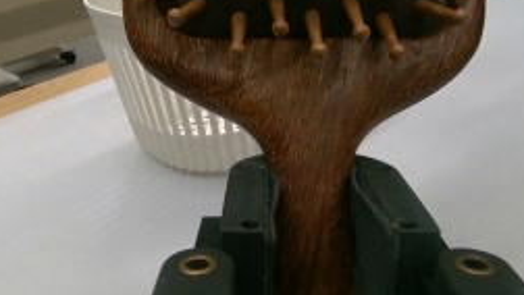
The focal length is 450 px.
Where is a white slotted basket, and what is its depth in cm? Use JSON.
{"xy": [186, 136], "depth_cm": 26.0}
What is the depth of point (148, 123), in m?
0.268
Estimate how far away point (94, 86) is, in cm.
40.4
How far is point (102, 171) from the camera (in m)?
0.295
